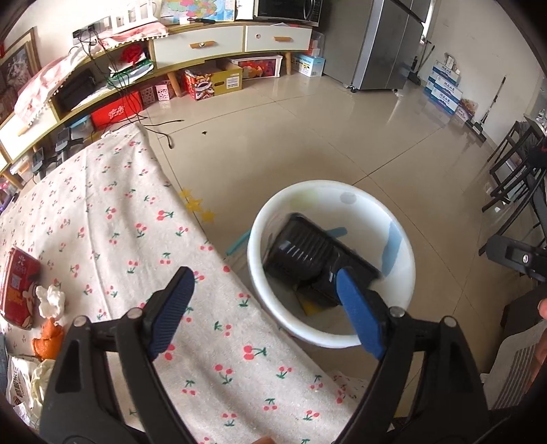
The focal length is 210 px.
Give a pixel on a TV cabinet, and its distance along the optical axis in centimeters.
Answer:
(205, 44), 75.3 centimeters

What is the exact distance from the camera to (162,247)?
6.88 inches

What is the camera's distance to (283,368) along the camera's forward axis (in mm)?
128

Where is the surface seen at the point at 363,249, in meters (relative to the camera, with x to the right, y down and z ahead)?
(0.146, 0.051, 0.283)

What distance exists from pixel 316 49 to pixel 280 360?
1.643 metres

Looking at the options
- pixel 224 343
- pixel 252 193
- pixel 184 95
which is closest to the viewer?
pixel 224 343

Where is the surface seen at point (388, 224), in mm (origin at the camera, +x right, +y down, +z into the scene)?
(154, 13, 229)

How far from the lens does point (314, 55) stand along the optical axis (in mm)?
1142

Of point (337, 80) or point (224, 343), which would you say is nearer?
point (224, 343)

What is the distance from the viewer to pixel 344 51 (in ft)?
3.314

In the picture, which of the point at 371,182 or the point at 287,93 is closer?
the point at 371,182

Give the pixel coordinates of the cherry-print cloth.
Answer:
(120, 212)

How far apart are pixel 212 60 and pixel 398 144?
1.182m

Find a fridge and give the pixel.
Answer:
[383, 41]

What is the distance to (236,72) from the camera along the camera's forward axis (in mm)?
921

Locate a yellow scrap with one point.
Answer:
(309, 306)

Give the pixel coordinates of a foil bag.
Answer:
(21, 383)

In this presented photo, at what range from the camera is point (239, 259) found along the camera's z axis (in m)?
0.504

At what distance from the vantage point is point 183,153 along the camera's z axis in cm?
69.8

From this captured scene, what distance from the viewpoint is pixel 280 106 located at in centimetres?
93.5

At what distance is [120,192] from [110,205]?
0.069ft

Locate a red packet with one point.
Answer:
(17, 287)

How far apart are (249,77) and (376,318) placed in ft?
4.464
